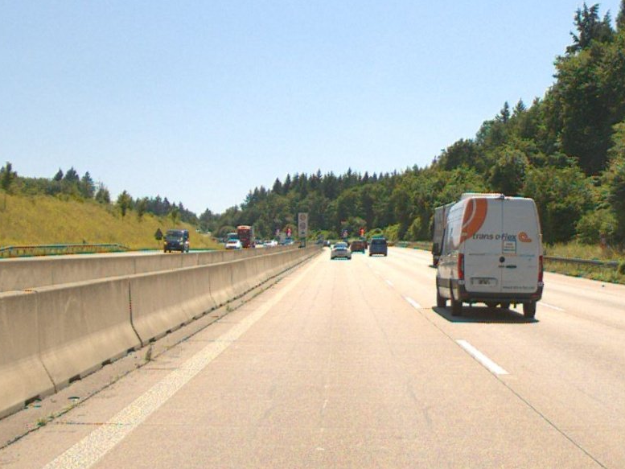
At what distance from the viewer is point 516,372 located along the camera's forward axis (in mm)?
16998

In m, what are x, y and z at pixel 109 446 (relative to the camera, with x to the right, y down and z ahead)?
(-1.62, 1.62, 10.51)

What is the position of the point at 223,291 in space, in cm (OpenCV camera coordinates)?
(-234, 143, 3434)

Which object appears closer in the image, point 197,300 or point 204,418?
point 204,418

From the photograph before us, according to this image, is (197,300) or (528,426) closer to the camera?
(528,426)

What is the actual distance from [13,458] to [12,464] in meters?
0.19

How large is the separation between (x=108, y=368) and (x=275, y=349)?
408 centimetres

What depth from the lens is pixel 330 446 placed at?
10547mm

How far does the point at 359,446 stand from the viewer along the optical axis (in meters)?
10.6

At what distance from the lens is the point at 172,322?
23.3 meters

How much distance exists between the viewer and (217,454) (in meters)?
10.1

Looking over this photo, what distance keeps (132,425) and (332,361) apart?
692 centimetres

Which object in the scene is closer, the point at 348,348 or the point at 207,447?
the point at 207,447

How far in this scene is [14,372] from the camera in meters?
12.4

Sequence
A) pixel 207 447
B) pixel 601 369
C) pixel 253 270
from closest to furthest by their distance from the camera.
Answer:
pixel 207 447 → pixel 601 369 → pixel 253 270

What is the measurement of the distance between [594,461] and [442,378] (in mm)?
6126

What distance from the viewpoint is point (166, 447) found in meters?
10.5

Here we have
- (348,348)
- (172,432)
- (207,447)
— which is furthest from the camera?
(348,348)

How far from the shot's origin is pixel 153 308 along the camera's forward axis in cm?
2167

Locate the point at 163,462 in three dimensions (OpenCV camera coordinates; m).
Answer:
(-1.10, 1.62, 9.75)

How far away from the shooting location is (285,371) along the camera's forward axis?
16853 millimetres

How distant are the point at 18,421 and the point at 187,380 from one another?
3851mm

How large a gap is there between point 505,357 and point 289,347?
3675 mm
